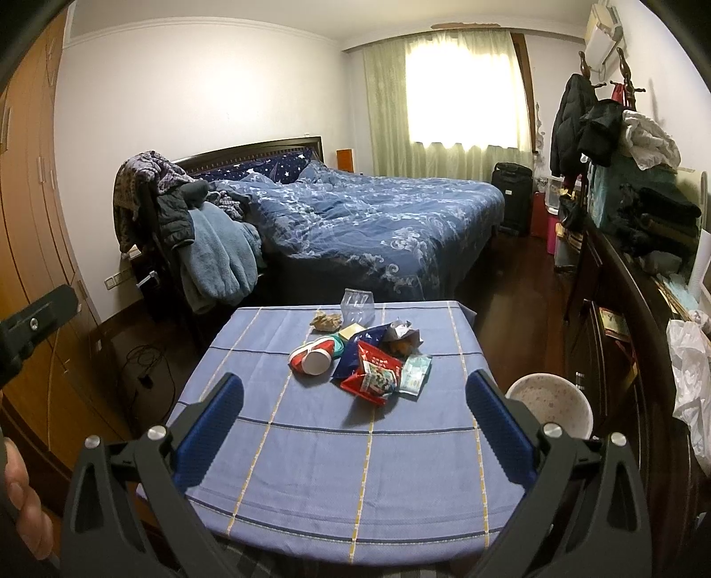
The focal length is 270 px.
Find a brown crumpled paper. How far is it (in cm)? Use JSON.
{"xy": [326, 321], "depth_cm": 57.2}
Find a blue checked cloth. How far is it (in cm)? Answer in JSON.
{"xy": [310, 466], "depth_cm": 31.4}
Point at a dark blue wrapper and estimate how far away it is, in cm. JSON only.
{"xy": [348, 362], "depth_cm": 45.2}
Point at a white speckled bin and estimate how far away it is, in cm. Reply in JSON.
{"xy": [551, 402], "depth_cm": 49.2}
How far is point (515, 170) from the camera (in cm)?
222.8
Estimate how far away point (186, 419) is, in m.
0.07
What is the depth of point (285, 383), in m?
0.45
